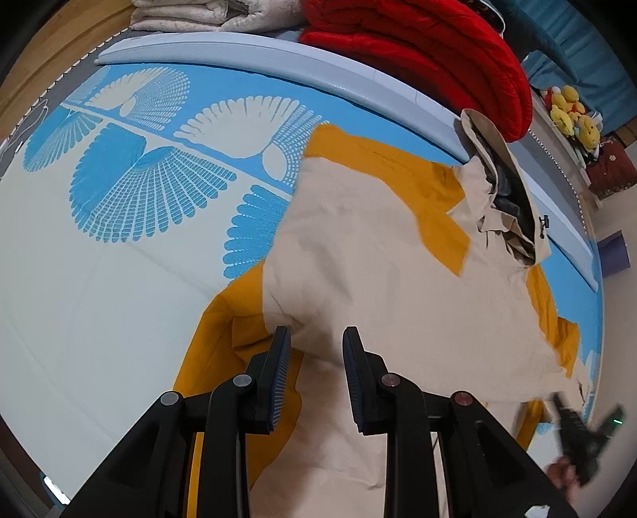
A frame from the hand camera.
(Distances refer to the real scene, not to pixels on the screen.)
**Question:** How much distance lies between point (462,207) and point (318,323), point to point?
**Answer:** Around 24.7 centimeters

**Question:** Less than 59 centimeters between the lens and point (462,207)?
**Answer:** Yes

**Question:** What's the z-distance of point (307,208) from the camera?
**Answer:** Around 25.0 centimeters

**Question:** whether point (318,323) is farther from the viewer than point (436,423)
**Answer:** Yes

**Question:** How far is point (151,148) located from point (260,243)?
**Answer:** Around 20.7 centimeters

**Question:** Where along the depth axis is point (416,260), counting from the camera?
**Answer:** Around 26.6 centimeters

**Question:** How far does the camera sit from point (260,243)?
**Answer:** Around 24.4 centimeters

**Question:** Need depth of point (151,148) from the camera.
**Answer:** Around 23.9 centimeters

